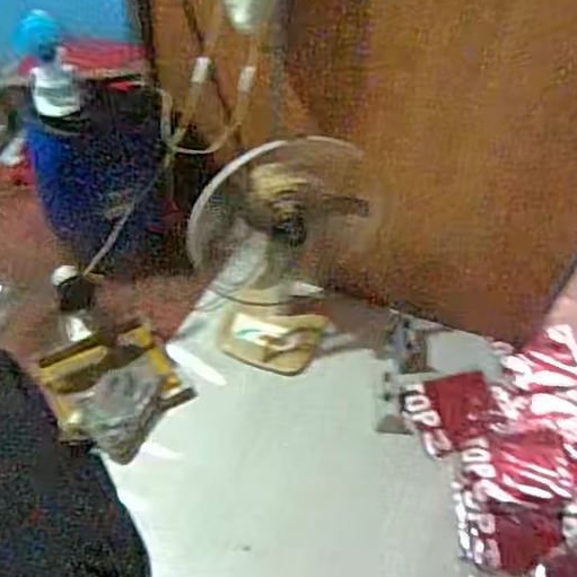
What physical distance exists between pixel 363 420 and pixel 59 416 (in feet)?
2.31

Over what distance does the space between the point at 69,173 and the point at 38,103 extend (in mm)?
200

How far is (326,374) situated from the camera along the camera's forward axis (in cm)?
174.2

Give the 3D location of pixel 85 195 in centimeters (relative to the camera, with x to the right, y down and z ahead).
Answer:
(-48.3, -21.2, 169.4)

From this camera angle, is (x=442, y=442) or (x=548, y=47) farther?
(x=442, y=442)

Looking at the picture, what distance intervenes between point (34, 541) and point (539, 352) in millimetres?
1257

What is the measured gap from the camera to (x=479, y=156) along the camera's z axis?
155.2cm

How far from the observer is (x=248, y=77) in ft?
5.32

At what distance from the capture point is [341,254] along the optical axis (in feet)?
5.73

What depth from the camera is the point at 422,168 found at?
1.60 meters

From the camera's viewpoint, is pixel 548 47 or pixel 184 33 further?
pixel 184 33

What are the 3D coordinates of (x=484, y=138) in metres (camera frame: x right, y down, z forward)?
(0.411, -0.307, 1.524)

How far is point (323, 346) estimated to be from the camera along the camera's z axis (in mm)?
1775

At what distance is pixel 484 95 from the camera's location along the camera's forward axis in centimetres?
147.5

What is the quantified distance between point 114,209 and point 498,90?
898mm

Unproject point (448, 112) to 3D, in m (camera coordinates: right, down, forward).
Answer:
(0.333, -0.358, 1.517)

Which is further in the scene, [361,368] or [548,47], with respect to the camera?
[361,368]

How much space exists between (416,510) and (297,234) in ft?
2.17

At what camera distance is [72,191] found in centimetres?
169.4

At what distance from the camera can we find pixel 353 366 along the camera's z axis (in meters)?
1.75

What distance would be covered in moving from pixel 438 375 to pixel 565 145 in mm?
601
